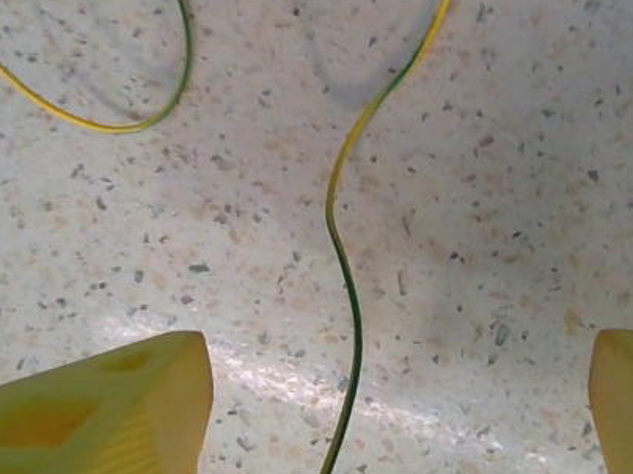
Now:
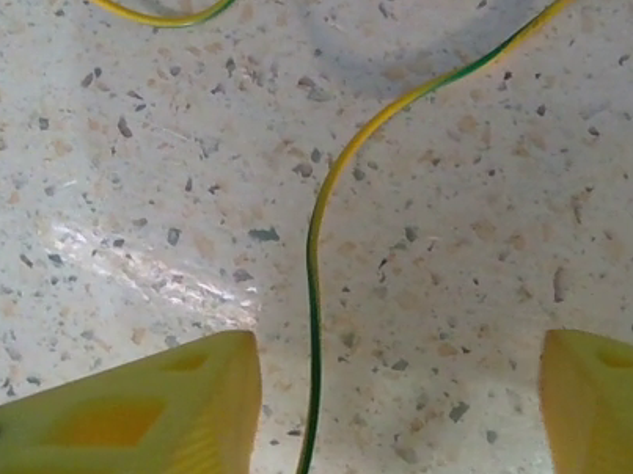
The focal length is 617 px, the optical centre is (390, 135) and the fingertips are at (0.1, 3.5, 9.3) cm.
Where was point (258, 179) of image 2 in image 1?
[191, 229]
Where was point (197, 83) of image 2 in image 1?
[145, 167]
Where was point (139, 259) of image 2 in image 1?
[117, 296]
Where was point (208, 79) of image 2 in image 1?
[152, 163]
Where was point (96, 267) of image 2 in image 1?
[88, 305]
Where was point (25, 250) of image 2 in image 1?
[41, 297]
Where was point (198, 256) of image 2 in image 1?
[156, 288]
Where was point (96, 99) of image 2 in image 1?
[81, 185]
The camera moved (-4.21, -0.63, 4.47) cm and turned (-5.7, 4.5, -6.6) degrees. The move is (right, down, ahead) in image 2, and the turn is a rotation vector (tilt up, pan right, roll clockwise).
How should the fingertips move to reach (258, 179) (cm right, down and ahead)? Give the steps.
Same point in image 1: (191, 229)
Lens distortion: small
Corrected for the turn = (191, 229) rotated by (5.7, -4.5, 6.6) degrees = (132, 142)
Shift in x = 132 - 258 = -126 px
Pixels from centre = 132 - 390 = -258 px
Depth = (focal length · move right - pixels from centre · move ahead) / shift = (617 · (-4.21) - (-258) · 4.47) / (-126) = (-2597.57 - (-1153.26)) / (-126) = -1444.31 / (-126) = 11.5 cm
Right of the camera = (x - centre x) · depth / focal length = (258 - 390) · 11.5 / 617 = -2.5 cm
Down from the camera = (y - centre y) · depth / focal length = (179 - 135) · 11.5 / 617 = 0.8 cm
Offset = (right, down, depth) - fingertips = (-2.5, 0.8, 11.5) - (0.1, 3.5, 9.3) = (-2.6, -2.7, 2.2) cm
Between the fingers? no
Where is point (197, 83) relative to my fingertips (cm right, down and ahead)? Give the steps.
Same point in image 1: (145, 167)
Lens distortion: small
Corrected for the turn = (145, 167) rotated by (5.7, -4.5, 6.6) degrees = (88, 73)
Shift in x = 88 - 197 = -109 px
Pixels from centre = 88 - 390 = -302 px
Depth = (focal length · move right - pixels from centre · move ahead) / shift = (617 · (-4.21) - (-302) · 4.47) / (-109) = (-2597.57 - (-1349.94)) / (-109) = -1247.63 / (-109) = 11.4 cm
Right of the camera = (x - centre x) · depth / focal length = (197 - 390) · 11.4 / 617 = -3.6 cm
Down from the camera = (y - centre y) · depth / focal length = (83 - 135) · 11.4 / 617 = -1.0 cm
Offset = (right, down, depth) - fingertips = (-3.6, -1.0, 11.4) - (0.1, 3.5, 9.3) = (-3.7, -4.5, 2.1) cm
Between the fingers? no
